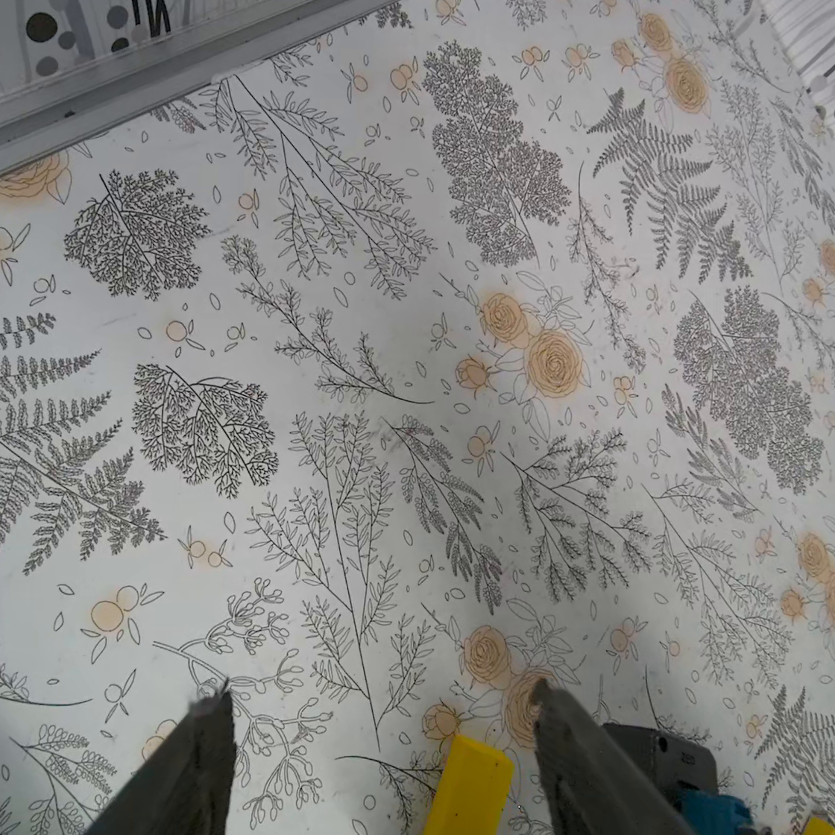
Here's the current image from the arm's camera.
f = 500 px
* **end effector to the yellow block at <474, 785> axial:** 0.081 m.
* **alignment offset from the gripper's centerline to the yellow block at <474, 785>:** 0.048 m to the right, 0.163 m down.
